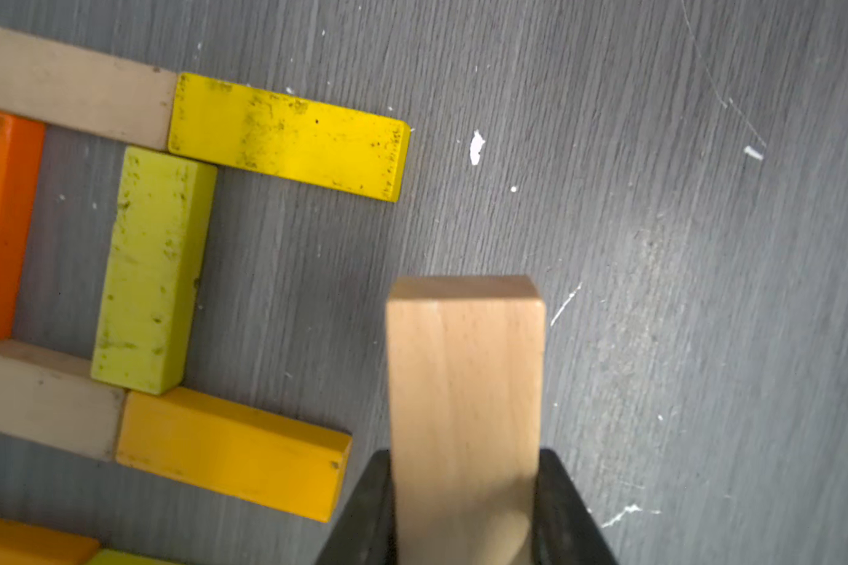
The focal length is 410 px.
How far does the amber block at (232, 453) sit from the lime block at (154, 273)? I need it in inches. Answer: Approximately 2.9 inches
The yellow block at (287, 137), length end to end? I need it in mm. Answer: Approximately 92 millimeters
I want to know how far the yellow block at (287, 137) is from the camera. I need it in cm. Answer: Approximately 16.0 centimeters
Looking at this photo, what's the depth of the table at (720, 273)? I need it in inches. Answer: Approximately 6.8 inches
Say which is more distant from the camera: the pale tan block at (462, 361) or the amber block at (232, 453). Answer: The amber block
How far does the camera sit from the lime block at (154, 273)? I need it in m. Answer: Approximately 0.162 meters
